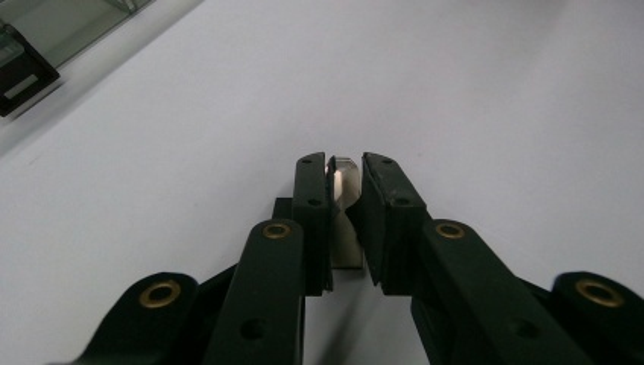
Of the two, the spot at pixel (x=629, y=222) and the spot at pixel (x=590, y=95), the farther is the spot at pixel (x=590, y=95).
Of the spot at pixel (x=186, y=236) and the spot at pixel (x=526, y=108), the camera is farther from the spot at pixel (x=526, y=108).
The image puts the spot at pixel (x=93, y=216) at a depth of 11.3 cm.
